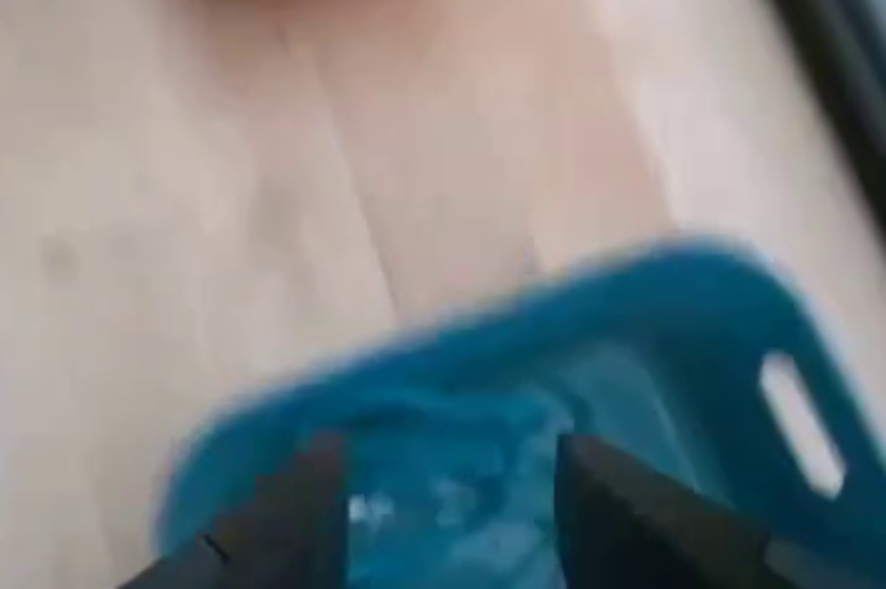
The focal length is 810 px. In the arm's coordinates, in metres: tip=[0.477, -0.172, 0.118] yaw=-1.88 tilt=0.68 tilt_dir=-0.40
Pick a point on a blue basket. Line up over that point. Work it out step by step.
Blue basket: at (495, 530)
Where the gripper would land: (390, 529)
Gap right in the picture ~ 0.028 m
Gap up in the picture ~ 0.001 m
Picture right, in the arm's axes = (cos(yaw), sin(yaw)) = (cos(-1.88), sin(-1.88)) = (-0.304, -0.953)
Picture up, in the arm's axes = (-sin(yaw), cos(yaw)) = (0.953, -0.304)
Move = gap right * picture right + gap up * picture up = 0.028 * (-0.304, -0.953) + 0.001 * (0.953, -0.304) = (-0.008, -0.027) m
Goal = tip + move = (0.477, -0.172) + (-0.008, -0.027) = (0.469, -0.199) m
Length of the move = sqrt((-0.008)**2 + (-0.027)**2) = 0.028 m
Lined up to begin with (within 0.02 m)? 0.028 >= 0.02, so no
